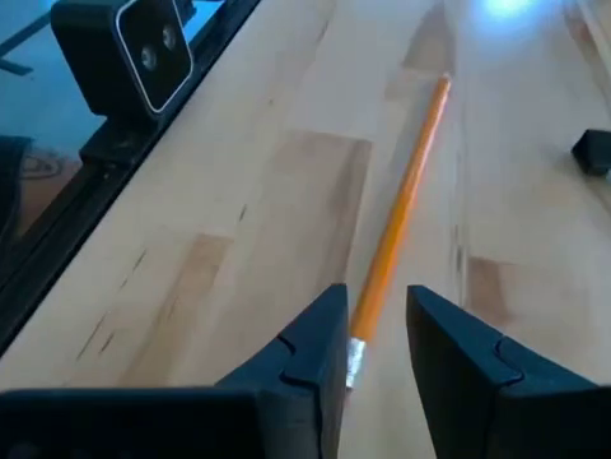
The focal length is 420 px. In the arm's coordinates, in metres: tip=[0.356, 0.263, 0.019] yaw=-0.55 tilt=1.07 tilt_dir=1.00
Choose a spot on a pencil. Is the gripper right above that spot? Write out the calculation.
Pencil: pixel (379, 274)
Spot straight below the gripper: (374, 345)
Offset right in the picture ~ 0.002 m
Offset up in the picture ~ 0.025 m
Picture right, in the arm's axes = (cos(yaw), sin(yaw)) = (cos(-0.55), sin(-0.55)) = (0.853, -0.523)
Picture up, in the arm's axes = (-sin(yaw), cos(yaw)) = (0.523, 0.853)
Move = offset right * picture right + offset up * picture up = 0.002 * (0.853, -0.523) + 0.025 * (0.523, 0.853) = (0.015, 0.020) m
New position = tip + move = (0.356, 0.263) + (0.015, 0.020) = (0.371, 0.283) m
Distance to move = sqrt(0.015**2 + 0.020**2) = 0.025 m
Lined up (within 0.02 m)? 0.025 >= 0.02, so no
